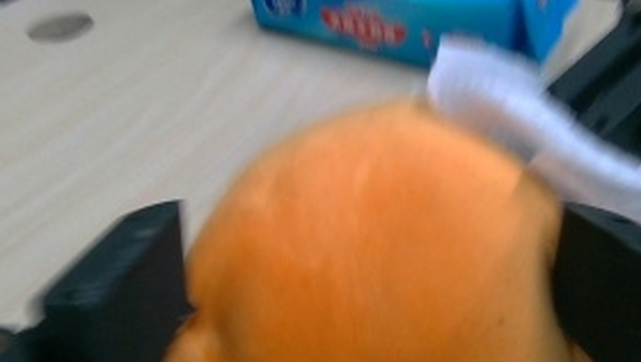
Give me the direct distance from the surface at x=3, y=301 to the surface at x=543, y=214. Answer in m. Best guess: 0.214 m.
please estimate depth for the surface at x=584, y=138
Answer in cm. I'd say 11.4 cm.
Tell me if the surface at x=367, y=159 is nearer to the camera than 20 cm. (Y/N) Y
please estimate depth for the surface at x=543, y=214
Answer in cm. Approximately 9.3 cm.
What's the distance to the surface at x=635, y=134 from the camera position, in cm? 11.9 cm from the camera.
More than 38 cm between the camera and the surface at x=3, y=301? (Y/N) N
